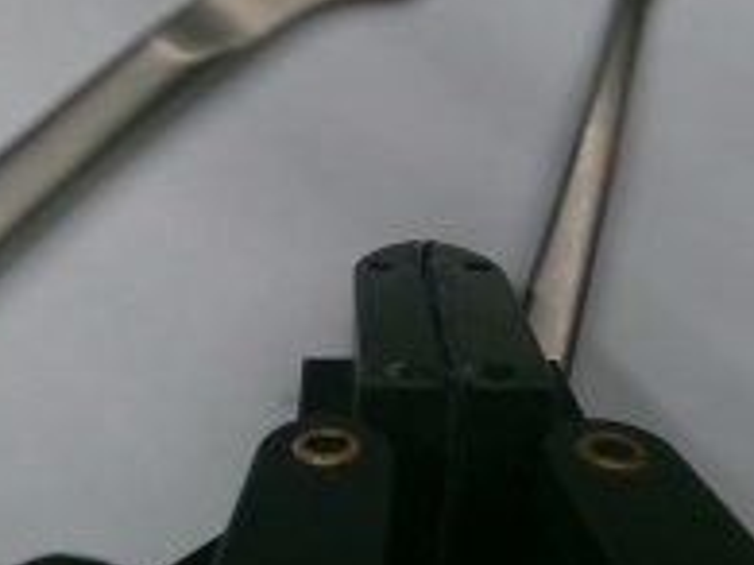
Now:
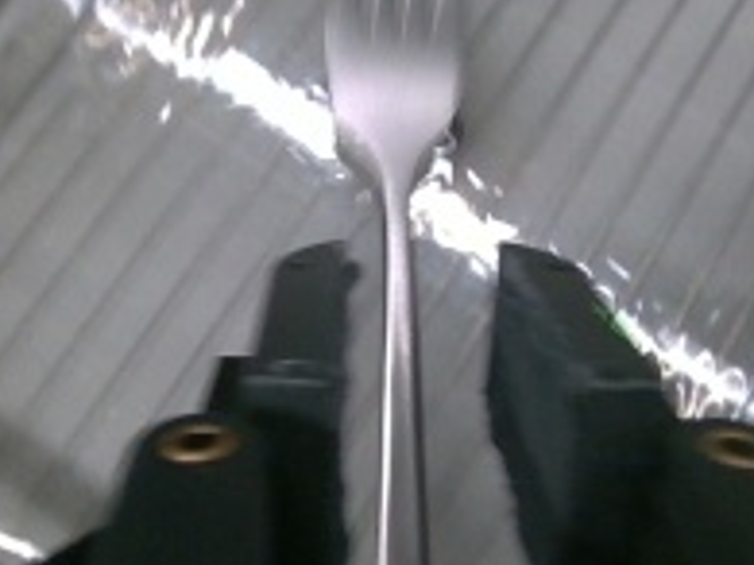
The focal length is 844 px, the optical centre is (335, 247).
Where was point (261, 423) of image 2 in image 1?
on the gripper
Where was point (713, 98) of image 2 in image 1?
out of view
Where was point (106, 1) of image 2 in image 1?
out of view
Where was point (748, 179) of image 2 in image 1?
out of view
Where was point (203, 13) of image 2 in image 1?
out of view
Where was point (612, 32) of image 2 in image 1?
out of view
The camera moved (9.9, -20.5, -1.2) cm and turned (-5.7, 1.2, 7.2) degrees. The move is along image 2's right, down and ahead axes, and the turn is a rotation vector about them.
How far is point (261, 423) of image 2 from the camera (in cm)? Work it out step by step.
Same point in image 1: it moves with the camera, so can't triangulate
Depth ≈ 7.5 cm
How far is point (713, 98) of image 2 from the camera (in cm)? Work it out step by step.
Same point in image 1: out of view, so can't triangulate
Depth ≈ 16.7 cm
